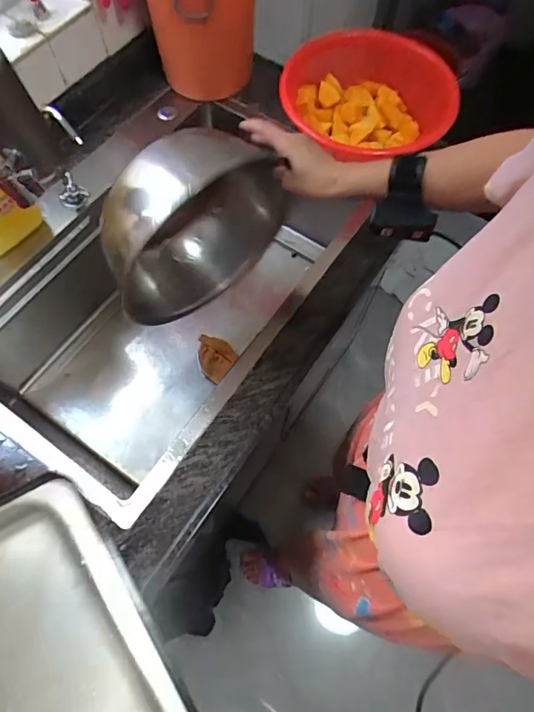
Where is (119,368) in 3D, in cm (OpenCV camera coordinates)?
(-29.1, 2.6, 89.1)

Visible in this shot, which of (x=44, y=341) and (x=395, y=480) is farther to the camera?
(x=44, y=341)

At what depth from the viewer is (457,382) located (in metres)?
0.273

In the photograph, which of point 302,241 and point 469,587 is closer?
point 469,587

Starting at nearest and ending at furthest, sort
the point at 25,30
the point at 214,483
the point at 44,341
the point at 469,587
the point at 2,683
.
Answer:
the point at 469,587 → the point at 2,683 → the point at 214,483 → the point at 25,30 → the point at 44,341

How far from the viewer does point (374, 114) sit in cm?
79.2

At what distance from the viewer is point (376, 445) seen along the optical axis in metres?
0.365

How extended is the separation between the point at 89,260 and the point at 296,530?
2.851 feet

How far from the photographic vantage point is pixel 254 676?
110.4 centimetres

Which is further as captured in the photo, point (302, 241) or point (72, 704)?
point (302, 241)

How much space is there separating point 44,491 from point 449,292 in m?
0.322

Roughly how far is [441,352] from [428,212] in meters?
0.260

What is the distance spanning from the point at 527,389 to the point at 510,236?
0.330 feet

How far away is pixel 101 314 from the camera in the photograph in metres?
0.830

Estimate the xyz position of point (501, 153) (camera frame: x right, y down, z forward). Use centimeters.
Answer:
(24.9, -21.5, 48.0)

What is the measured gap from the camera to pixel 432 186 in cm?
49.0

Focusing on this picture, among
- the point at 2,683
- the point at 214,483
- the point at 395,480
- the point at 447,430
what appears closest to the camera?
the point at 447,430

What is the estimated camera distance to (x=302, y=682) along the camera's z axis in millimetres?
1111

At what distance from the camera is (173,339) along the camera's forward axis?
33.87 inches

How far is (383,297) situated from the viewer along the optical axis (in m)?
1.383

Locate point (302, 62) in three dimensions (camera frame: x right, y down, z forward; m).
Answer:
(0.060, -0.487, 0.751)

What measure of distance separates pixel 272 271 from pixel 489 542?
29.25 inches

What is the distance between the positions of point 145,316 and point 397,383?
1.262ft
